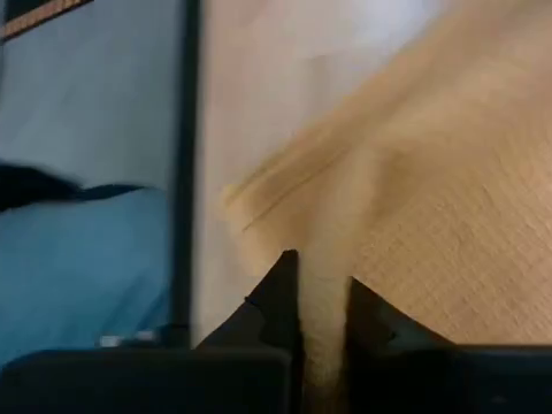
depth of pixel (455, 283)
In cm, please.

Around 14.2 cm.

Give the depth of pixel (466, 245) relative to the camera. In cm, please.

The camera is 14.4 cm from pixel (466, 245).

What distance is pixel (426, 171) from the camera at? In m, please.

The camera is 0.154 m from pixel (426, 171).

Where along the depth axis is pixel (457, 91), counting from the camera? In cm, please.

It's 15.3 cm away.

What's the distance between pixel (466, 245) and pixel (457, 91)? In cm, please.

Straight line: 6.3 cm.

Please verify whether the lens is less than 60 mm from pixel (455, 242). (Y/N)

N

